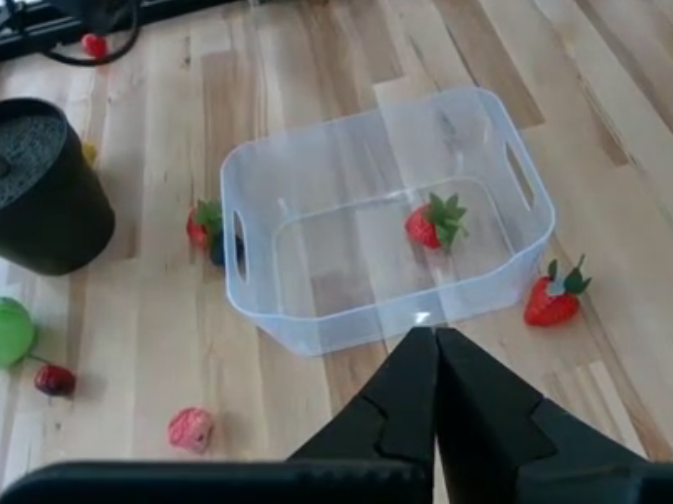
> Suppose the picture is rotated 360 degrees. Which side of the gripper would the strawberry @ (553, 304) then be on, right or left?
right
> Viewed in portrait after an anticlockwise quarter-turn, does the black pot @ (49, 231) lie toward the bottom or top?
bottom
